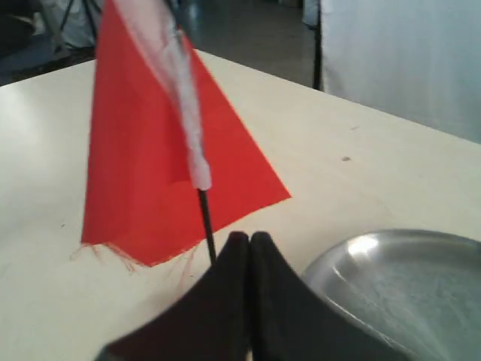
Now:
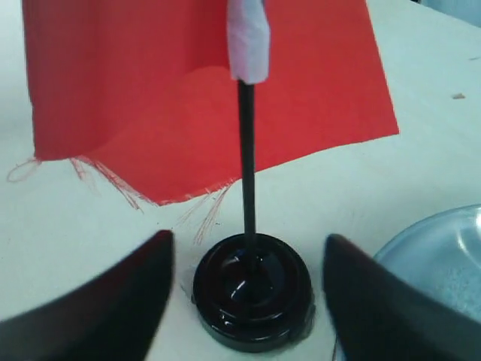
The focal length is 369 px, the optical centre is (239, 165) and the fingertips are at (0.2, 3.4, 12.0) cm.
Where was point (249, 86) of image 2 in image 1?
[203, 191]
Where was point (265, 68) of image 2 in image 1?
[209, 182]
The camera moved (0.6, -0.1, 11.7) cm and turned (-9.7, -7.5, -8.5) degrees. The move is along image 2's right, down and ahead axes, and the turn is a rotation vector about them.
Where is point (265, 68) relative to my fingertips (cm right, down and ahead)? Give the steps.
Same point in image 1: (209, 182)
Lens distortion: small
Corrected for the turn = (209, 182) rotated by (9.7, 7.5, 8.5) degrees = (260, 118)
Parallax in y = 118 - 68 = 50 px
Pixels from centre = 118 - 165 = -47 px
Depth = (focal length * move down - pixels from centre * move ahead) / parallax = (369 * (-0.1) - (-47) * 11.7) / 50 = (-36.9 - (-549.9)) / 50 = 513 / 50 = 10.3 cm
Right of the camera = (x - centre x) * depth / focal length = (265 - 239) * 10.3 / 369 = 0.7 cm
Down from the camera = (y - centre y) * depth / focal length = (68 - 165) * 10.3 / 369 = -2.7 cm
Offset = (right, down, depth) - fingertips = (0.7, -2.7, 10.3) - (0.2, 3.4, 12.0) = (0.5, -6.1, -1.7) cm
Between the fingers? no
